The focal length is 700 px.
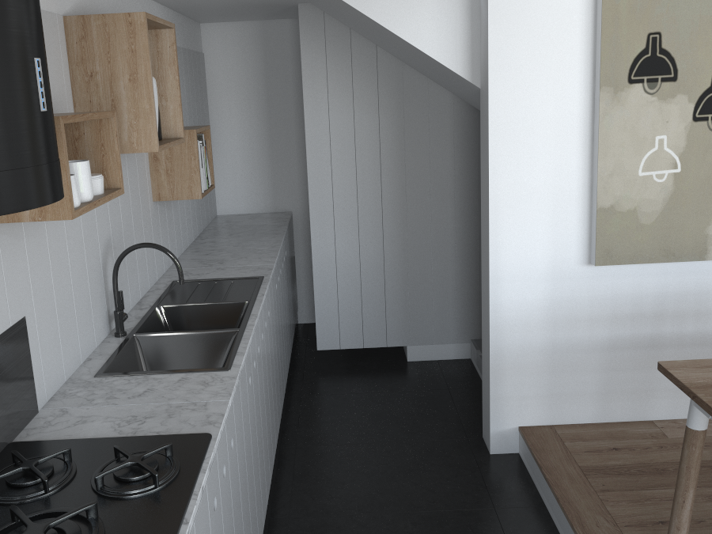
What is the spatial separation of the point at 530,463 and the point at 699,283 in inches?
45.0

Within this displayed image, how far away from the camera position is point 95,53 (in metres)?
2.37

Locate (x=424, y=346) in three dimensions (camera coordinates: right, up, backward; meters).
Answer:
(0.45, -0.52, -4.63)

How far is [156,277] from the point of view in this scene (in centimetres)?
344

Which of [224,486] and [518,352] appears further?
[518,352]

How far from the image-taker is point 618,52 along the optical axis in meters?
2.97

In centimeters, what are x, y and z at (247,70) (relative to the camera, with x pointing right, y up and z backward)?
(-79, 142, -498)

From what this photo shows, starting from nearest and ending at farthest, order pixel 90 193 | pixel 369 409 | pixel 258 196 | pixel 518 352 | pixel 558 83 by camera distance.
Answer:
pixel 90 193 < pixel 558 83 < pixel 518 352 < pixel 369 409 < pixel 258 196

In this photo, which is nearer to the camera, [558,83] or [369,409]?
[558,83]

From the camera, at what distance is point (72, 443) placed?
6.13 ft

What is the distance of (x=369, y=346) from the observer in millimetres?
4618

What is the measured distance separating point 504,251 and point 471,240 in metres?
1.23

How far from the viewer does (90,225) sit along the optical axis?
255 cm

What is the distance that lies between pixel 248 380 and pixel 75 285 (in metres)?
0.68

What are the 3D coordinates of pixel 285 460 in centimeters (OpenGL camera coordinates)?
(-35, -95, -350)

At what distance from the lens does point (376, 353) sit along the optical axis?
4815 millimetres

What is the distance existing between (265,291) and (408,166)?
1.54 m

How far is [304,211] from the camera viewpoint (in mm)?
5254

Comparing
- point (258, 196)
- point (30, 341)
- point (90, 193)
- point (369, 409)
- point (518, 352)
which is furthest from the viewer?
point (258, 196)

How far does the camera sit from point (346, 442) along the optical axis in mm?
3649

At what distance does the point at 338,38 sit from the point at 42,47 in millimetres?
3131

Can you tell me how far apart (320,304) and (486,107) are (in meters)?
1.90

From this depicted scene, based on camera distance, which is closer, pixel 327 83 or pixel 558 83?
pixel 558 83
